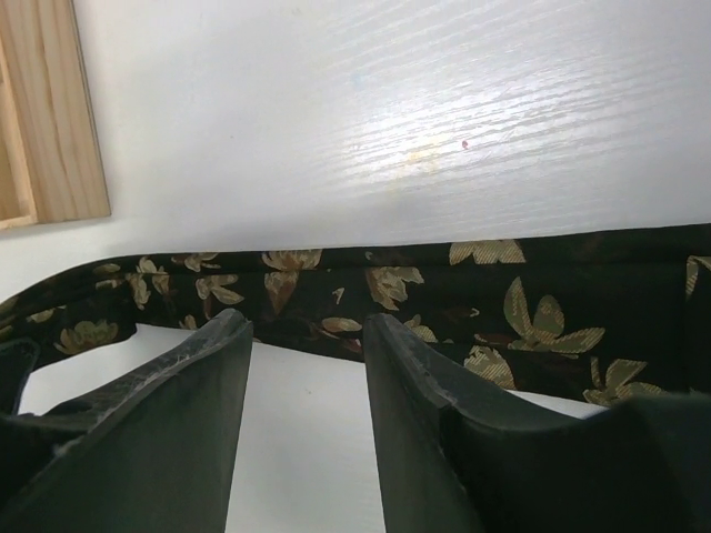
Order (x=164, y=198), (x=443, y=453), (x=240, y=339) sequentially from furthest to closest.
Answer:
(x=164, y=198) → (x=240, y=339) → (x=443, y=453)

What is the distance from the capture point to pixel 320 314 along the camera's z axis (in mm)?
223

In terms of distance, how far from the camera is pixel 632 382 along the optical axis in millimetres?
169

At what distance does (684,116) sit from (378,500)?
0.206 meters

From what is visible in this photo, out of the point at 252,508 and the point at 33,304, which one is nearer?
the point at 33,304

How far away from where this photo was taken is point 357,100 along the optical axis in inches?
8.21

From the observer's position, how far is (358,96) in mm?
208

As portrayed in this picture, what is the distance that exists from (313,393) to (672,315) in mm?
159

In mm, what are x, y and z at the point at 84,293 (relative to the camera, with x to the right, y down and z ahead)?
(-161, 16, 271)

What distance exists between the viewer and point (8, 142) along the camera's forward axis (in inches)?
13.40

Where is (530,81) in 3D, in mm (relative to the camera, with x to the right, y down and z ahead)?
(62, -66, 177)

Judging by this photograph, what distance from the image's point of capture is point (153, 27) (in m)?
0.256

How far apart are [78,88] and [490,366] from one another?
0.289 m

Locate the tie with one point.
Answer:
[513, 300]

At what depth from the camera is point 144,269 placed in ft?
0.919

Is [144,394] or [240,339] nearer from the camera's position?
[144,394]

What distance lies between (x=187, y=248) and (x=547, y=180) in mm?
194

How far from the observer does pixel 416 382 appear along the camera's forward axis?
3.54 inches
